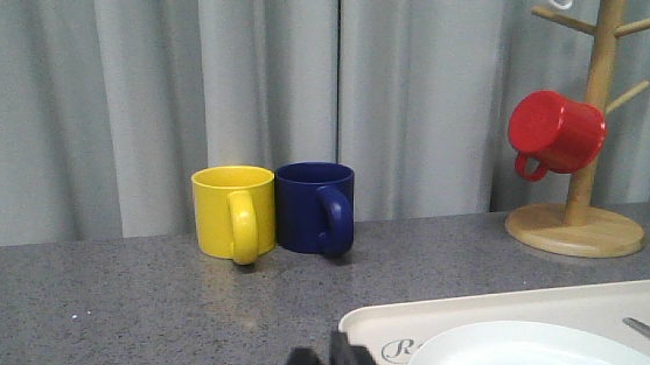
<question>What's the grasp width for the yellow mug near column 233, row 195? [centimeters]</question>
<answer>Around 8.4 cm</answer>
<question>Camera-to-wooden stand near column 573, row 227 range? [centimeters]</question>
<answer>Around 66.1 cm</answer>
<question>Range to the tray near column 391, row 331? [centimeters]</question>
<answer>Around 47.5 cm</answer>
